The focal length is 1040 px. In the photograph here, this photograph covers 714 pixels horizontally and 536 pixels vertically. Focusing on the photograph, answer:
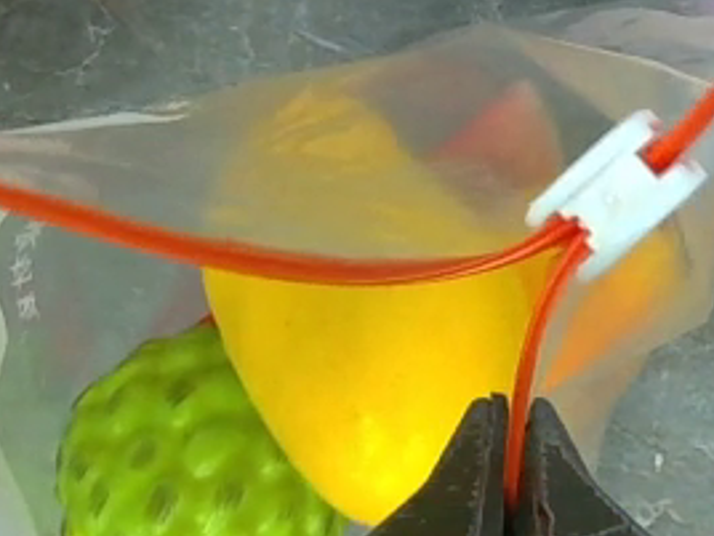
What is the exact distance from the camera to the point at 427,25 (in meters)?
0.37

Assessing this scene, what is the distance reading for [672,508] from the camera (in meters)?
0.36

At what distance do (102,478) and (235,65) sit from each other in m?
0.18

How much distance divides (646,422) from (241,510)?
17.4 centimetres

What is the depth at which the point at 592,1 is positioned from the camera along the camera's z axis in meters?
0.36

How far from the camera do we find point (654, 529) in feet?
1.20

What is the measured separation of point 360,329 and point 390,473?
0.098 feet

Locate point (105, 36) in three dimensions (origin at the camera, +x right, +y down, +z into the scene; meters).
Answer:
(-0.088, -0.083, 0.392)

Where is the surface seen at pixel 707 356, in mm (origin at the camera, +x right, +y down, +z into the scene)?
(124, 31, 356)

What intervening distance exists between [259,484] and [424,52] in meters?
0.18

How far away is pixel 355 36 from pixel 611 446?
173mm

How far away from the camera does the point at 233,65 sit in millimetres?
384

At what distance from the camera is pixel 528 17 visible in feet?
1.18

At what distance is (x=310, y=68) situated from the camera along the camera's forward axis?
378 millimetres

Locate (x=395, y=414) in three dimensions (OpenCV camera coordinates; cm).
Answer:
(0.8, 3.0, 21.2)

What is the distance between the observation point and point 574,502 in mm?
101

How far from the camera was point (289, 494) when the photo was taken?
0.25 meters
